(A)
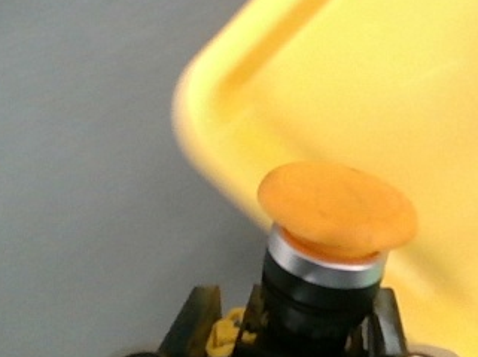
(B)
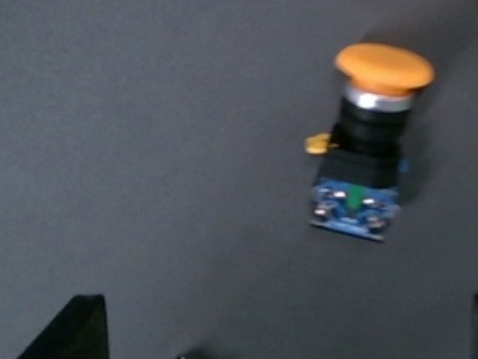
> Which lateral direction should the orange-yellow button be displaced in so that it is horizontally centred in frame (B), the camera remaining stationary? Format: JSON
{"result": "left"}
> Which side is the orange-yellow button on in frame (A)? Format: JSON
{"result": "right"}
